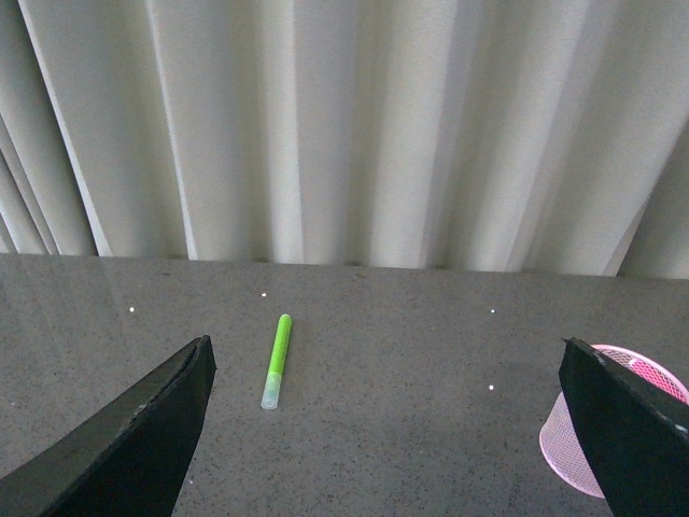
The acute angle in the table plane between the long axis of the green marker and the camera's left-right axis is 89 degrees.
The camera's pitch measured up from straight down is 58 degrees.
